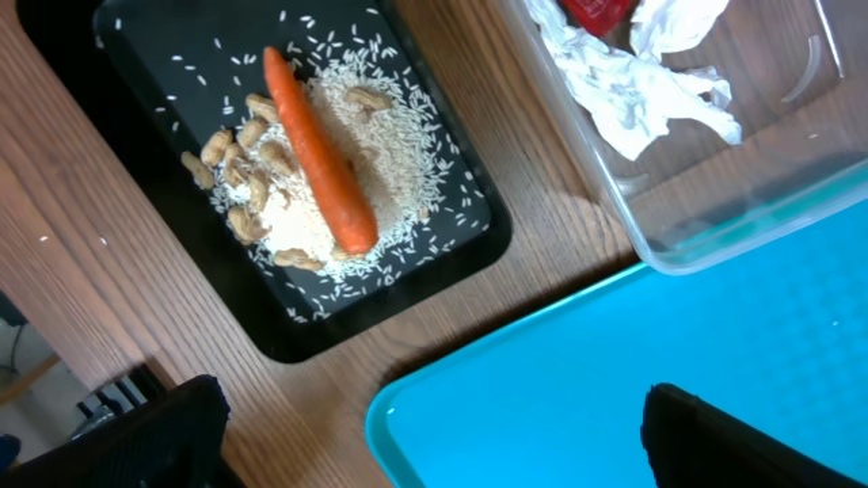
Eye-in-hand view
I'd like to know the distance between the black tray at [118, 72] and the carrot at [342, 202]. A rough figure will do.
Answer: The segment joining the black tray at [118, 72] and the carrot at [342, 202] has a length of 17 cm.
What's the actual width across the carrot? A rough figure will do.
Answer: Width-wise, the carrot comes in at 2 cm.
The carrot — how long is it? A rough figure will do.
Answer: Based on the photo, the length of the carrot is estimated at 13 cm.
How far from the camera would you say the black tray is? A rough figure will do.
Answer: The estimated depth of the black tray from the camera is 28 cm.
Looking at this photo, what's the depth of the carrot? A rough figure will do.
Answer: Seen from the camera, the carrot lies at a depth of 26 cm.
